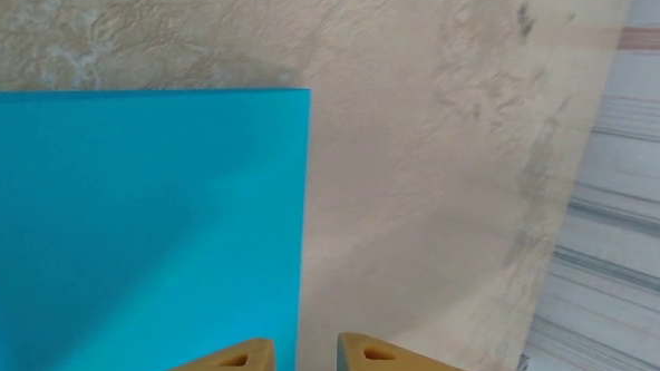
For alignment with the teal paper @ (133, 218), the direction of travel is left.
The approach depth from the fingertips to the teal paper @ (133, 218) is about 20 mm.
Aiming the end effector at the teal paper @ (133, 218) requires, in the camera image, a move up.
